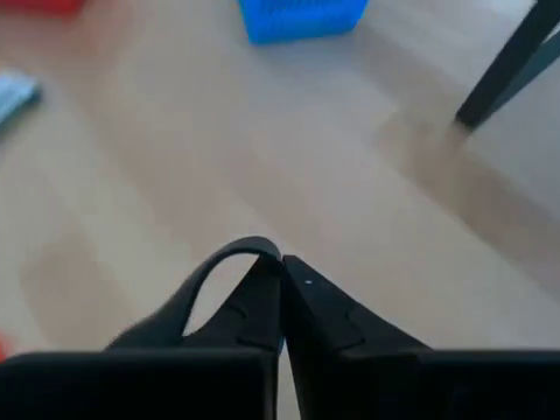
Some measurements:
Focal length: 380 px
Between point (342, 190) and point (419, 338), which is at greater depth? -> Point (342, 190).
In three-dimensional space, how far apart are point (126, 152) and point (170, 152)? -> 33 mm.
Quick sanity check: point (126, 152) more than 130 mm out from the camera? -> Yes.
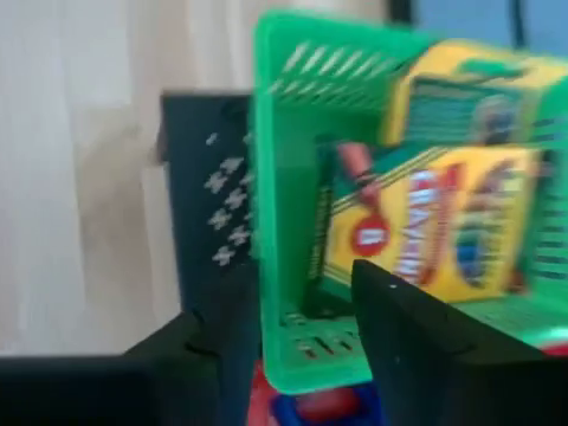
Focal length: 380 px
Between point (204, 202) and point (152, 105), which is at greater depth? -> Point (152, 105).
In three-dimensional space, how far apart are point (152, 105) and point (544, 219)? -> 271 mm.
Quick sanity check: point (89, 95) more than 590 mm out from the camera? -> No.
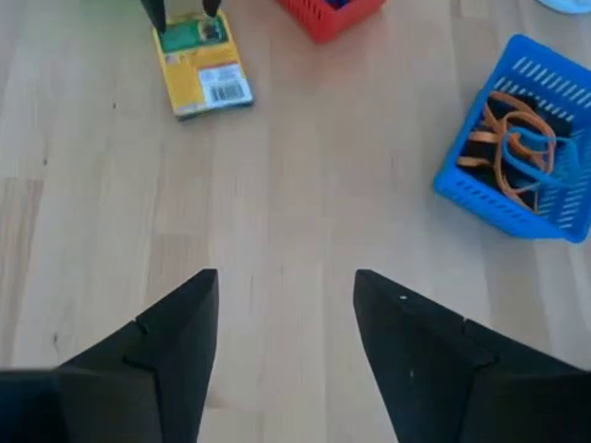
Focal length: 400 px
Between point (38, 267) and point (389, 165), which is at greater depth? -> Point (389, 165).
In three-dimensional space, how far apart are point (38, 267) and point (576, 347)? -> 440 mm.
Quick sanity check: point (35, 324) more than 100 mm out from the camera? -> Yes.
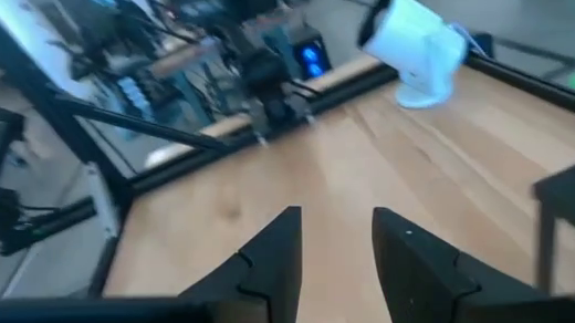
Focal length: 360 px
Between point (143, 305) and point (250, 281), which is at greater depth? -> Point (250, 281).
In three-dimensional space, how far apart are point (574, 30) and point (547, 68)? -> 479 mm.
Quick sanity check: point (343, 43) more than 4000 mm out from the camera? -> No.
